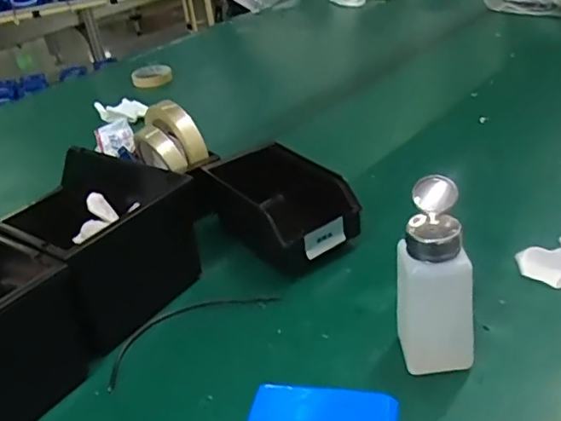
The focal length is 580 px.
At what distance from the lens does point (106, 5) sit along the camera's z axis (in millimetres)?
2158

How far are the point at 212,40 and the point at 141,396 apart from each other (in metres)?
1.024

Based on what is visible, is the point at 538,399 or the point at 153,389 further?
the point at 153,389

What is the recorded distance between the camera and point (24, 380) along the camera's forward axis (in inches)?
18.65

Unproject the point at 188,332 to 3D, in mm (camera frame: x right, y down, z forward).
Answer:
(-84, 113, 532)

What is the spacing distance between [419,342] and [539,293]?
140 mm

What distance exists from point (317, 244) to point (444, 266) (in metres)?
0.183

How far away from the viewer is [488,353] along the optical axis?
0.474m

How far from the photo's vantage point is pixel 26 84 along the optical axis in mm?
2419

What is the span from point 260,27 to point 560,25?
62.0cm

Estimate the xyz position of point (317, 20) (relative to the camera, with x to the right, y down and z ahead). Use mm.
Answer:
(84, -429, 1299)

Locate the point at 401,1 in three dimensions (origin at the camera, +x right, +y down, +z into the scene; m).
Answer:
(0.260, -0.451, 1.243)

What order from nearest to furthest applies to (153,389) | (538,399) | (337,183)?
(538,399) → (153,389) → (337,183)

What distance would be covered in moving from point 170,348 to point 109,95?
2.131ft

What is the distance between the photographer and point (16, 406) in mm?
466

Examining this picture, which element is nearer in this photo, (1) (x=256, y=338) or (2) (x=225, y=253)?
(1) (x=256, y=338)

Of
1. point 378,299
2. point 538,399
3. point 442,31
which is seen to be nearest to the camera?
point 538,399

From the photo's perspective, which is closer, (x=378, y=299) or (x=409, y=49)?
(x=378, y=299)

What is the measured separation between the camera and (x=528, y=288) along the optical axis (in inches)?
20.67

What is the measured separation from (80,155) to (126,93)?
0.468 m

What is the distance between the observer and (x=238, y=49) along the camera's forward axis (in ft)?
4.459

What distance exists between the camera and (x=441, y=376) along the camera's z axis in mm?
460

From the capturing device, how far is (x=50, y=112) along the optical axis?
996 millimetres
